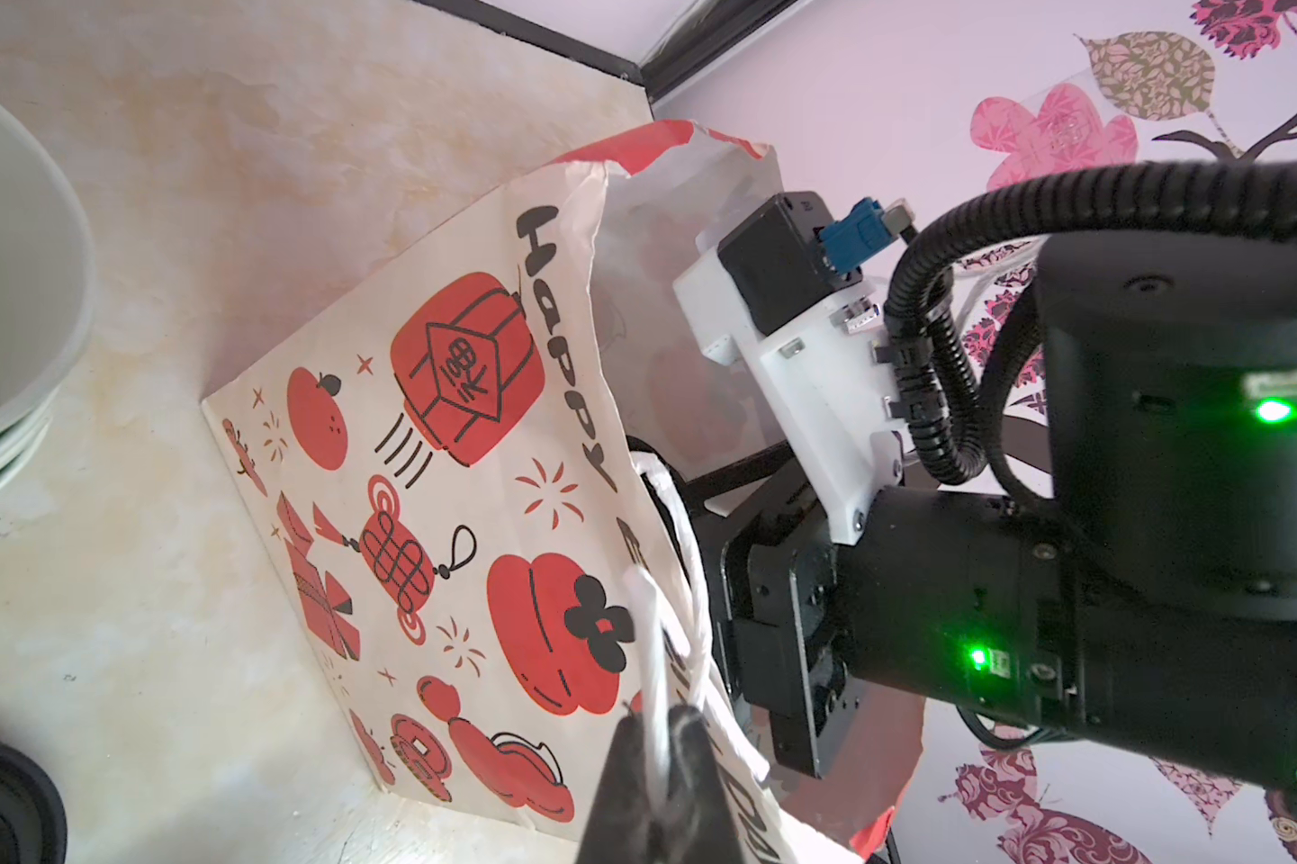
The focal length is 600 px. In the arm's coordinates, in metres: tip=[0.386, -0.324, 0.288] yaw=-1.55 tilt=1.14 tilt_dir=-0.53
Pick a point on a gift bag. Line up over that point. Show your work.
Gift bag: pixel (454, 511)
Spot straight below the gripper: (165, 720)
Offset right in the picture ≈ 0.027 m
Offset up in the picture ≈ 0.061 m
Picture right, in the arm's axes = (cos(yaw), sin(yaw)) = (cos(-1.55), sin(-1.55)) = (0.021, -1.000)
Picture up, in the arm's axes = (-sin(yaw), cos(yaw)) = (1.000, 0.021)
Move = offset right · picture right + offset up · picture up = 0.027 · (0.021, -1.000) + 0.061 · (1.000, 0.021) = (0.062, -0.026) m
New position = tip + move = (0.386, -0.324) + (0.062, -0.026) = (0.448, -0.350) m
Length of the move = √(0.062² + (-0.026)²) = 0.067 m
Lined up before moving (within 0.02 m)? 0.067 ≥ 0.02, so no
